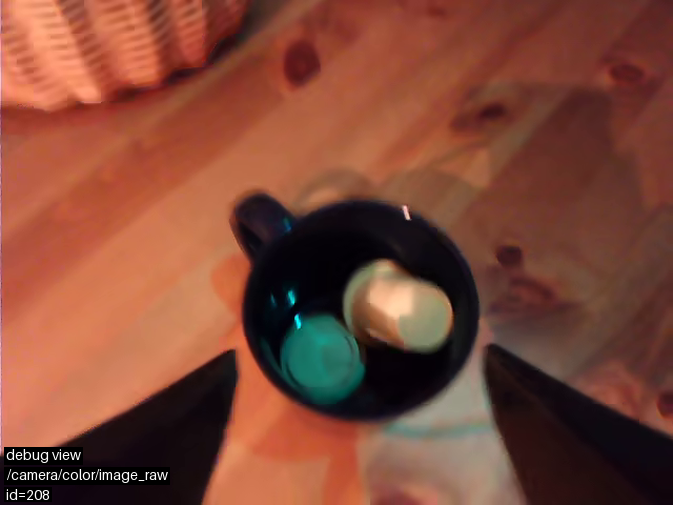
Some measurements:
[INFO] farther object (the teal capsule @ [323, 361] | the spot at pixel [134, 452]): The teal capsule @ [323, 361].
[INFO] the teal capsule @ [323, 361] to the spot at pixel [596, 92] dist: 28cm.
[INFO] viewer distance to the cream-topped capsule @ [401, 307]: 18cm.
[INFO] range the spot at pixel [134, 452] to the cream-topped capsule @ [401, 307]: 11cm.
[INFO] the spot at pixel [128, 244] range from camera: 27cm.
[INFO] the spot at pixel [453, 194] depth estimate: 29cm.
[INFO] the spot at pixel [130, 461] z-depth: 8cm.
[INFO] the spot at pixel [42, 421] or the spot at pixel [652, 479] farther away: The spot at pixel [42, 421].
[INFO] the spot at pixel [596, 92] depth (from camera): 33cm.
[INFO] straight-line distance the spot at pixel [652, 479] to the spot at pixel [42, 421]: 26cm.
